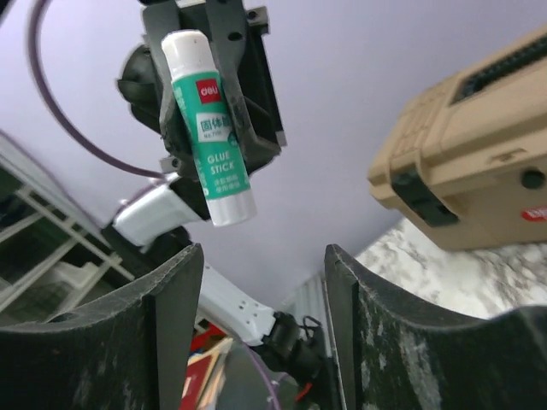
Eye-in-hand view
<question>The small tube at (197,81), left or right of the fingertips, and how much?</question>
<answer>2.3 cm to the left</answer>
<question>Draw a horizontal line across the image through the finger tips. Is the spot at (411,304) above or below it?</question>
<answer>below</answer>
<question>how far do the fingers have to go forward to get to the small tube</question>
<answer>3.3 cm</answer>
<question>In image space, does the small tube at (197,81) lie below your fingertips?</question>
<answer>no</answer>
